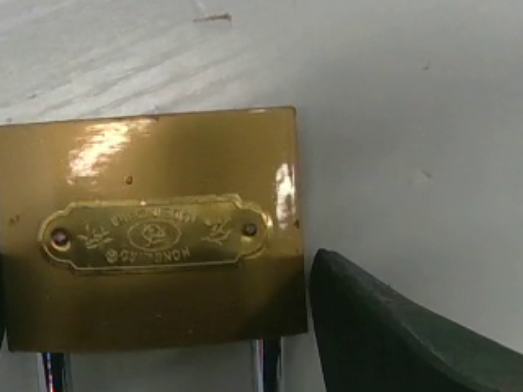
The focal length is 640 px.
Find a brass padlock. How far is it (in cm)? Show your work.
Pixel: (149, 231)
Edge pixels: (9, 338), (305, 319)
Apparent size = √((305 - 9)² + (338 - 319)²) = 297 px
Actual size ≈ 6.6 cm
Depth = focal length × actual size / apparent size = 640 × 6.6 / 297 = 14.2 cm
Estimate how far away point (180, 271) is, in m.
0.139
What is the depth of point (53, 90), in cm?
15.1
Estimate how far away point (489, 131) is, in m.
0.150
